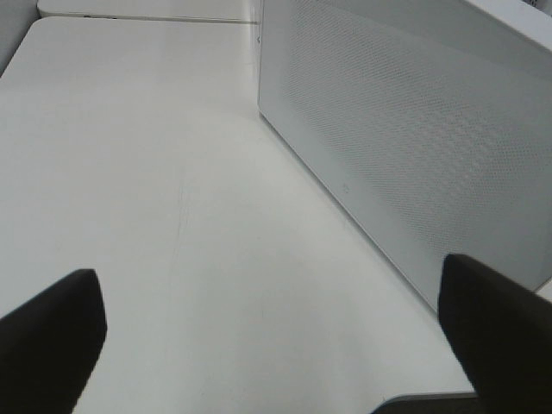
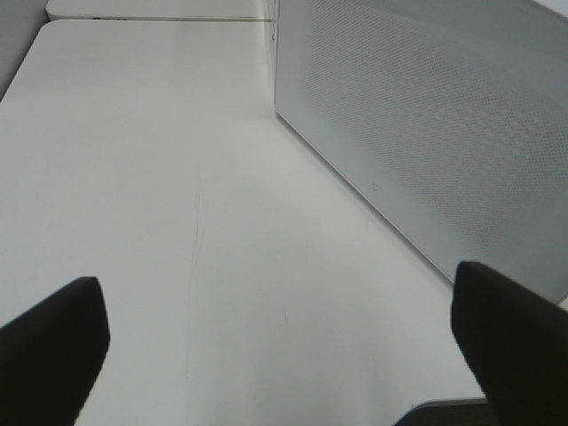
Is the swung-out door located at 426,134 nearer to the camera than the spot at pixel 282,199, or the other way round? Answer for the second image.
swung-out door located at 426,134
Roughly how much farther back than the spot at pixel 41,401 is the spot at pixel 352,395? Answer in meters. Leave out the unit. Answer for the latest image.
0.247
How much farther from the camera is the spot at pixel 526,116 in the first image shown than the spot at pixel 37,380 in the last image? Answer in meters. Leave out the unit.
0.149
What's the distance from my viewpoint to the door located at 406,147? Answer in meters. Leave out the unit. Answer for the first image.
0.334
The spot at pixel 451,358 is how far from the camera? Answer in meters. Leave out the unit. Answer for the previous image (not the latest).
0.361
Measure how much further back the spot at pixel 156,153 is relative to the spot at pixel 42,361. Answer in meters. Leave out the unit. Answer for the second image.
0.409
